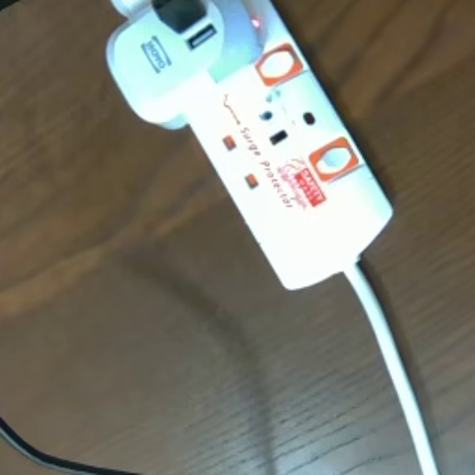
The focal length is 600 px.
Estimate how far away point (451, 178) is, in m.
0.30
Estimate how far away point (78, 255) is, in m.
0.35
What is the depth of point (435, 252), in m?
0.31
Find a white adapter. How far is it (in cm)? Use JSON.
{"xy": [220, 80], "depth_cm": 27.2}
